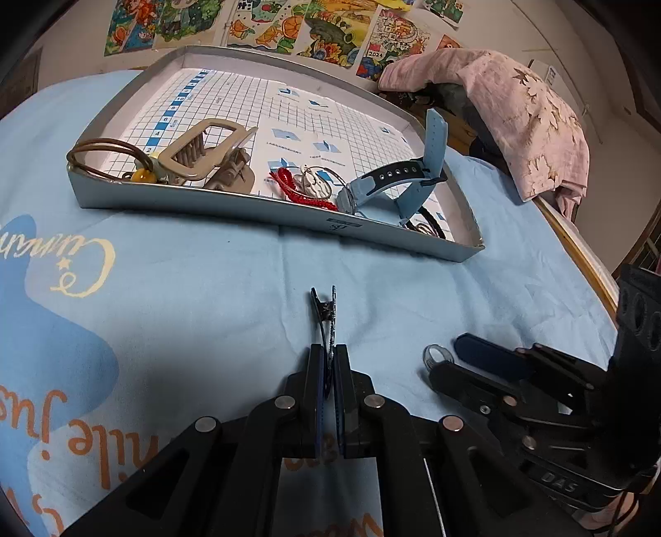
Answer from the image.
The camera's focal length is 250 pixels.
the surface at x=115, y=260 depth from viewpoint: 9.6 cm
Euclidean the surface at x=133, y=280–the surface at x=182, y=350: 4.5 cm
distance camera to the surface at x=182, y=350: 9.2 cm
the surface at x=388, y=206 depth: 18.9 cm
